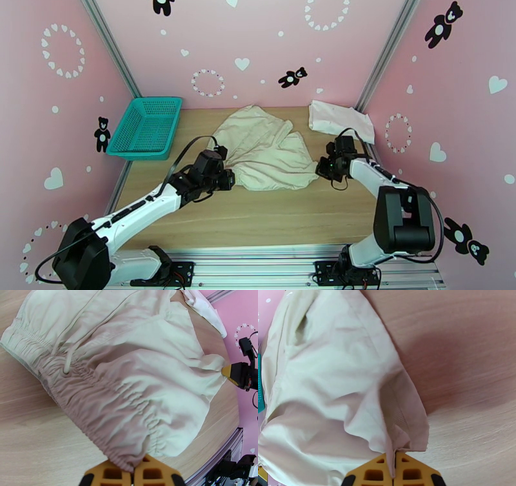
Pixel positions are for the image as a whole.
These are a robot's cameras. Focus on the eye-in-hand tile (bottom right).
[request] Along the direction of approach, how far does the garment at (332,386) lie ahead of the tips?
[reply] ~0.089 m
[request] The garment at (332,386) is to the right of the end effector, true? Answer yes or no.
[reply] no
